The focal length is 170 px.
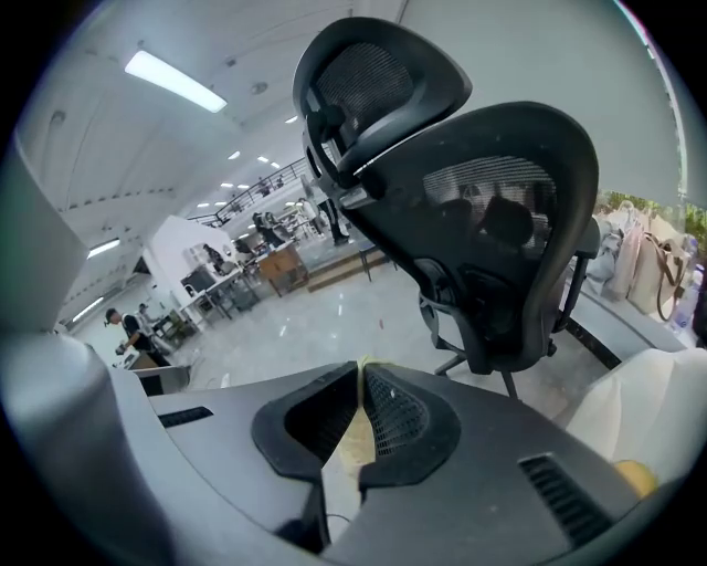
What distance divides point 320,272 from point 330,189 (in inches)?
98.10

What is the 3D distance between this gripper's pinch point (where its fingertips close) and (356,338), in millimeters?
1237

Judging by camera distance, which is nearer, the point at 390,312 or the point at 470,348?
the point at 470,348

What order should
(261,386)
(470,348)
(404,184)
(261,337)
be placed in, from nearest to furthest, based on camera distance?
(261,386) → (404,184) → (470,348) → (261,337)

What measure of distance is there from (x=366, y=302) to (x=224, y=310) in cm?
323.6

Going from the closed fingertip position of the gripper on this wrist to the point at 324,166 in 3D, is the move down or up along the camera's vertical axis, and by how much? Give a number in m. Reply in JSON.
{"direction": "up", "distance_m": 0.204}

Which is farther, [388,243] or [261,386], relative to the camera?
[388,243]

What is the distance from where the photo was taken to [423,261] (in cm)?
46.1

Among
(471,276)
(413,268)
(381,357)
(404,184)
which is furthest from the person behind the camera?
(381,357)

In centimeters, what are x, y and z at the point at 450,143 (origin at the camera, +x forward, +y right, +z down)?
(10.5, 7.3, -11.7)

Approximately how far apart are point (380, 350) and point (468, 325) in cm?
80.7

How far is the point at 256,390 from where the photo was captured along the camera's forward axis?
0.194 ft

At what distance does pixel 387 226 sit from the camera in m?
0.43

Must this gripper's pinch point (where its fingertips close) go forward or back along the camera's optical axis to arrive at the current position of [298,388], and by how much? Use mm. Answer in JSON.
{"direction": "back", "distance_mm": 40}

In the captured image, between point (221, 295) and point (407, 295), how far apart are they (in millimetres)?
3615

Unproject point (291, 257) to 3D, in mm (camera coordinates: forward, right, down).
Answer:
(2524, -1137, -421)

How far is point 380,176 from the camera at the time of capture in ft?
0.62

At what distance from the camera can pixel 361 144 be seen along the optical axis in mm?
164

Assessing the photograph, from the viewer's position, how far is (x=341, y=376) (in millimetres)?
85

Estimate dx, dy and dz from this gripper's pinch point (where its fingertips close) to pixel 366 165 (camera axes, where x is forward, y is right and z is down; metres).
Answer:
(0.077, 0.012, -0.201)

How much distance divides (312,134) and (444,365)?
950 millimetres

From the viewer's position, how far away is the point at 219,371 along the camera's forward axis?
158.3cm

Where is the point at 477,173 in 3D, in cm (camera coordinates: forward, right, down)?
(11.9, 10.6, -10.2)

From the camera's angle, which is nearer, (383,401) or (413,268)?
(383,401)

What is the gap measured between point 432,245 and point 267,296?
342.5 centimetres

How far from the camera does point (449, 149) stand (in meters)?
0.11

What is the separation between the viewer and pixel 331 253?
2.96 m
